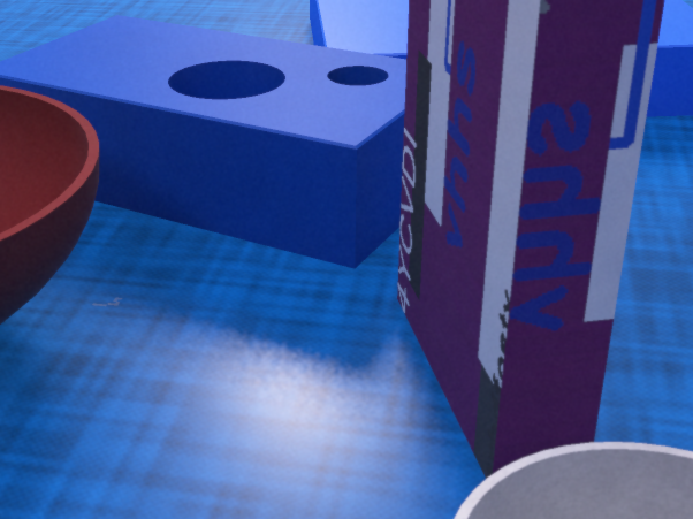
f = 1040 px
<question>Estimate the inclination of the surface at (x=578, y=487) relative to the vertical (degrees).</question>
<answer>0 deg</answer>
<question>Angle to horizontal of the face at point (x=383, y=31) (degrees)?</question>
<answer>0 deg</answer>
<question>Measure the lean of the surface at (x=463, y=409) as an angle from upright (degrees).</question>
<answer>0 deg</answer>
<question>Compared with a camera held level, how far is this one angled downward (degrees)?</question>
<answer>29 deg</answer>
